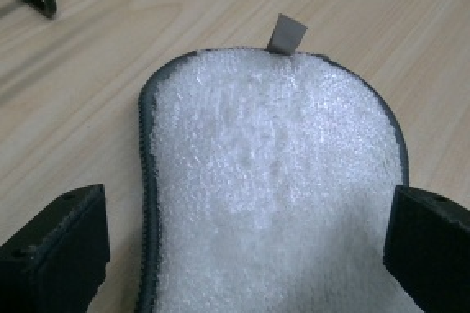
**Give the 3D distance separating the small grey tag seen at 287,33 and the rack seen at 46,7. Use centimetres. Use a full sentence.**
Measured point to point, the small grey tag seen at 287,33 and the rack seen at 46,7 are 9.7 cm apart.

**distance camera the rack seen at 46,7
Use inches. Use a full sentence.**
From where the picture was taken, the rack seen at 46,7 is about 5.6 in away.

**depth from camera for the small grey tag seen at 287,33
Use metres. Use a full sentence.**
In camera coordinates, the small grey tag seen at 287,33 has a depth of 0.137 m.

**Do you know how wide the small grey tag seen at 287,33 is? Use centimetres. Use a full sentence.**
The span of the small grey tag seen at 287,33 from edge to edge is 1.0 cm.

